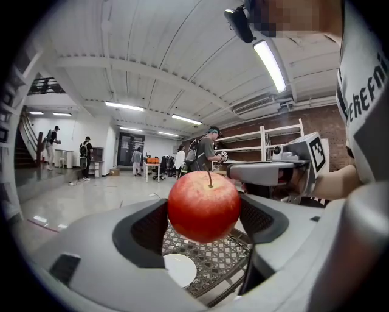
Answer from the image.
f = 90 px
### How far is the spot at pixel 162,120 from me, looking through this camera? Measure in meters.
4.067

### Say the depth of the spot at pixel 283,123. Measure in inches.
80.9

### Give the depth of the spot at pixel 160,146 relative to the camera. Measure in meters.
5.497

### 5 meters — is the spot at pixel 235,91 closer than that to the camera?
Yes.

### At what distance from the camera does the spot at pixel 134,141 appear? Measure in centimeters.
509.8

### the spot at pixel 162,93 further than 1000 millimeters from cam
Yes.

